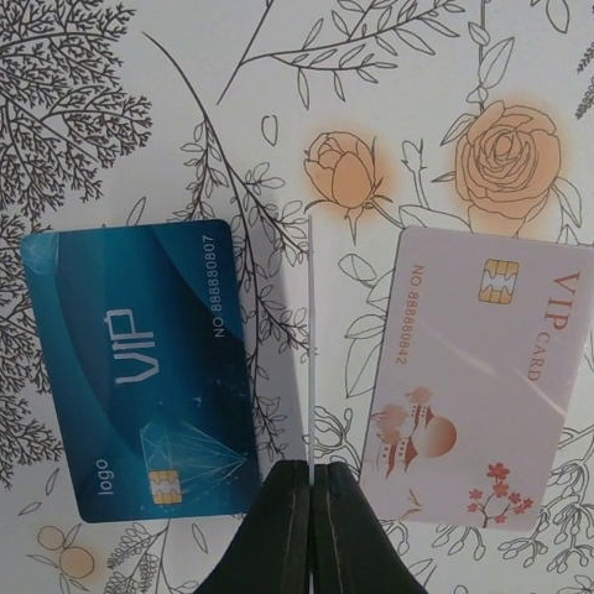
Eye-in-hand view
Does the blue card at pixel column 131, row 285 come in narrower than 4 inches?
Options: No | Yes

Yes

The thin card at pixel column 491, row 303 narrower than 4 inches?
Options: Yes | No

Yes

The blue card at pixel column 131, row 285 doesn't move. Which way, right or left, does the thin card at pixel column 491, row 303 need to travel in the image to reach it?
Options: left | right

left

